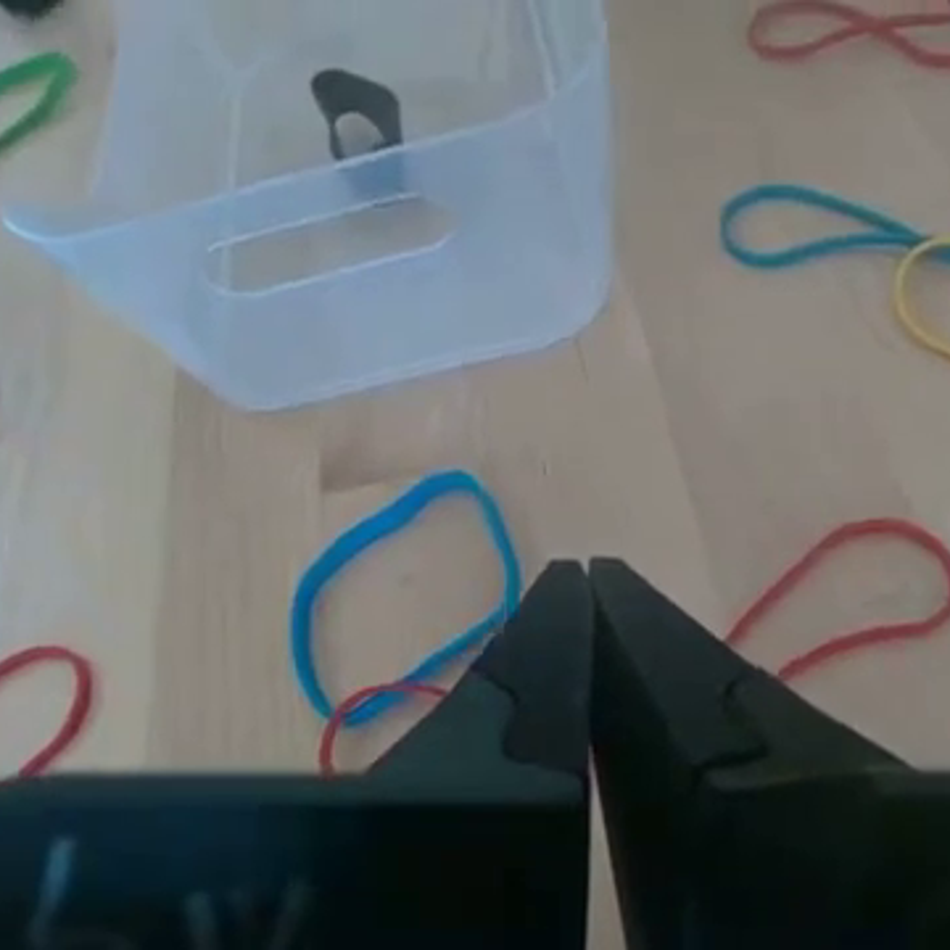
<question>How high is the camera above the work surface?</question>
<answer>18.9 centimeters</answer>
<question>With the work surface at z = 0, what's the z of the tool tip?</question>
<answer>8.5 centimeters</answer>
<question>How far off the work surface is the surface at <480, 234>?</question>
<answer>5.1 centimeters</answer>
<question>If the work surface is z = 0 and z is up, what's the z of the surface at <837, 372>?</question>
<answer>0.0 centimeters</answer>
